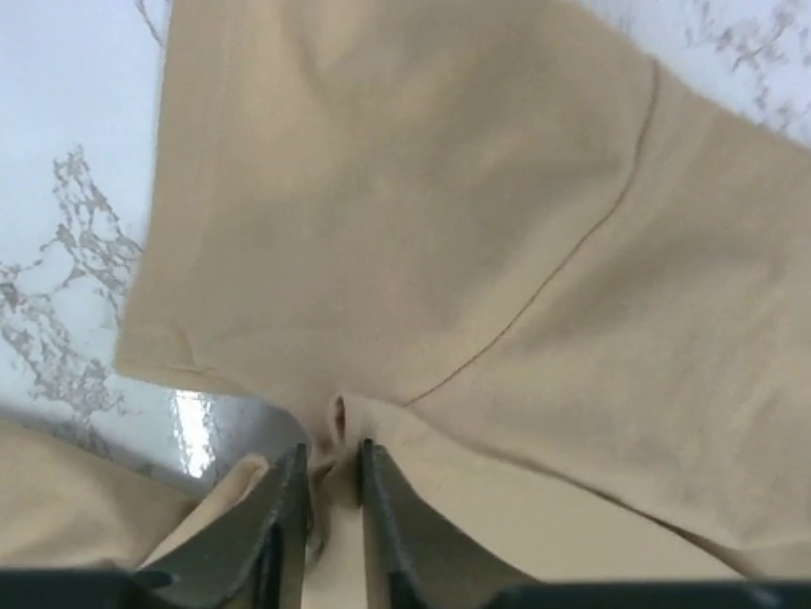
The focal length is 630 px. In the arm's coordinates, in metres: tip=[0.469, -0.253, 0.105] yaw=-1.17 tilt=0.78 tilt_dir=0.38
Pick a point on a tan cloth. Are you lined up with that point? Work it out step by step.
Tan cloth: pixel (453, 228)
Spot straight below the gripper: (331, 422)
Error right in the image ≈ 0.043 m
Error up in the image ≈ 0.065 m
Image right, in the arm's axes = (cos(yaw), sin(yaw)) = (cos(-1.17), sin(-1.17)) = (0.390, -0.921)
Image up, in the arm's axes = (-sin(yaw), cos(yaw)) = (0.921, 0.390)
Move = error right × image right + error up × image up = 0.043 × (0.390, -0.921) + 0.065 × (0.921, 0.390) = (0.077, -0.014) m
Target = tip + move = (0.469, -0.253) + (0.077, -0.014) = (0.546, -0.267) m
Length of the move = √(0.077² + (-0.014)²) = 0.078 m
Lined up (within 0.02 m)? 0.078 ≥ 0.02, so no
